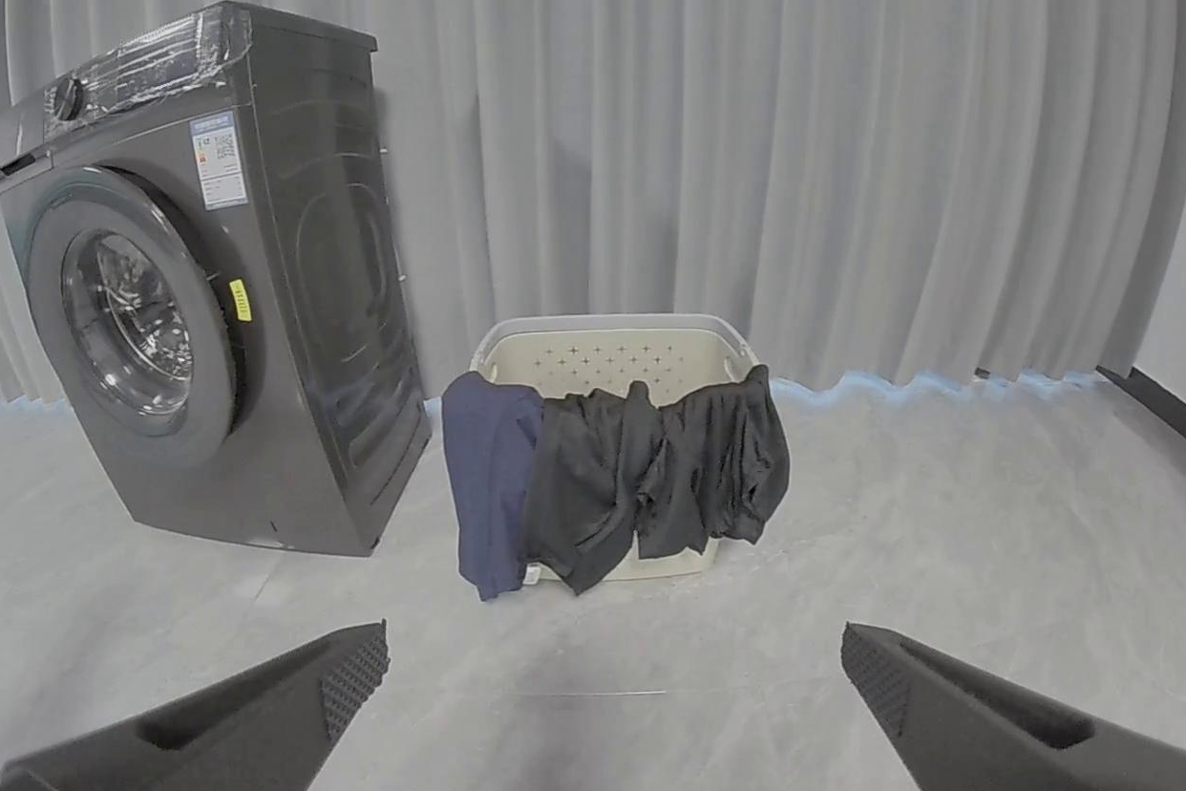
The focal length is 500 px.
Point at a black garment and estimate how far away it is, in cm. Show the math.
Location: (699, 469)
Edge pixels: (632, 385), (667, 555)
Size in the image = sqrt((667 - 632)^2 + (555 - 385)^2) = 174 px
Actual size ≈ 22.3 cm
Depth = focal length * actual size / size in the image = 500 * 22.3 / 174 = 64.1 cm
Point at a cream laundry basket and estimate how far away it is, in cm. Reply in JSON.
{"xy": [559, 357], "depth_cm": 83.1}
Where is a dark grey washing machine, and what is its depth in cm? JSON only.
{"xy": [190, 189], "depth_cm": 48.0}
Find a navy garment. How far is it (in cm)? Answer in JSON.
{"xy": [489, 423], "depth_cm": 56.8}
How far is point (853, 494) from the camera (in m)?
0.92
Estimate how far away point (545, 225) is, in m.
1.11
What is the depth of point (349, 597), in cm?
72.3
